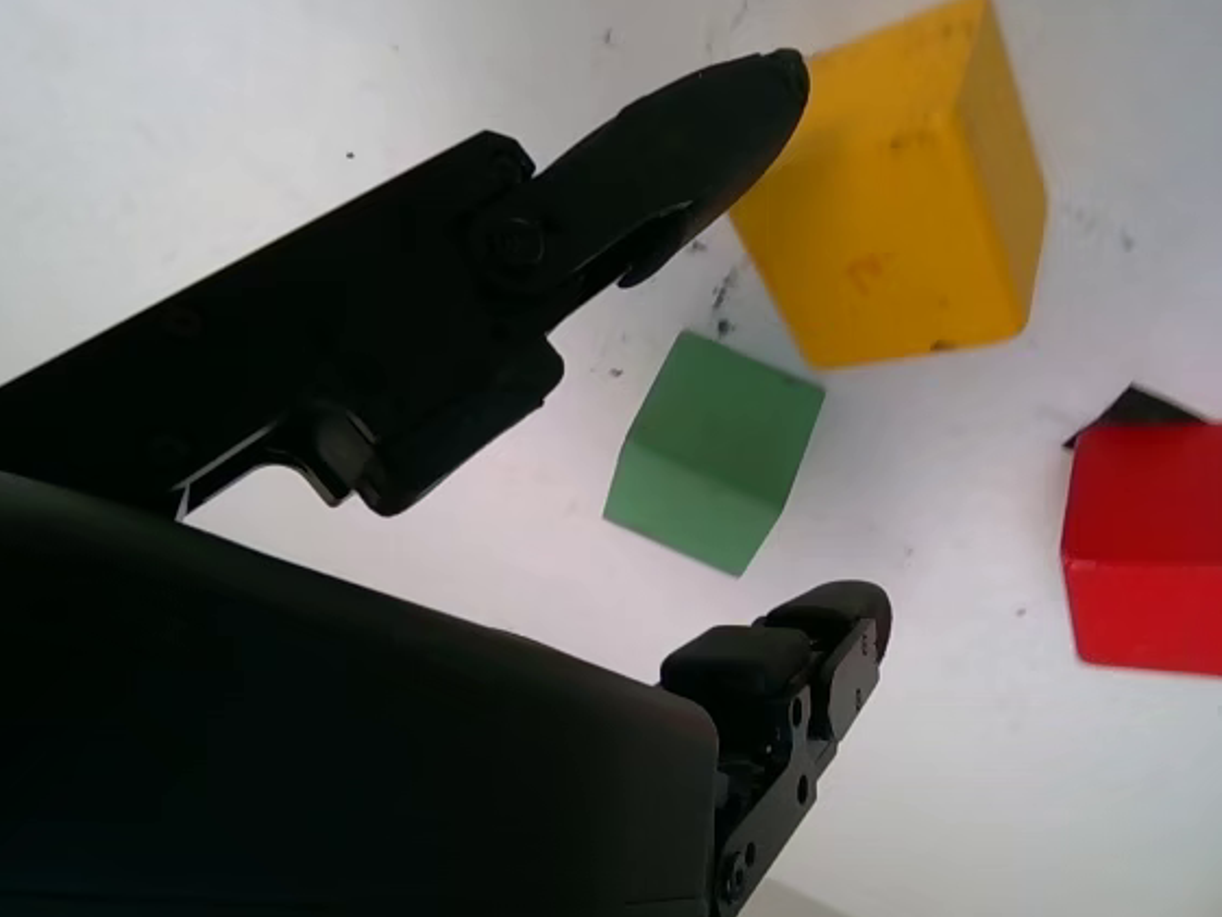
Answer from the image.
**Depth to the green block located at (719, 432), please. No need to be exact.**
10 in

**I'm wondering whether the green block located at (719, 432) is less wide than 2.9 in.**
Yes

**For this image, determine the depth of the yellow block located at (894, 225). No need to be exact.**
6 in

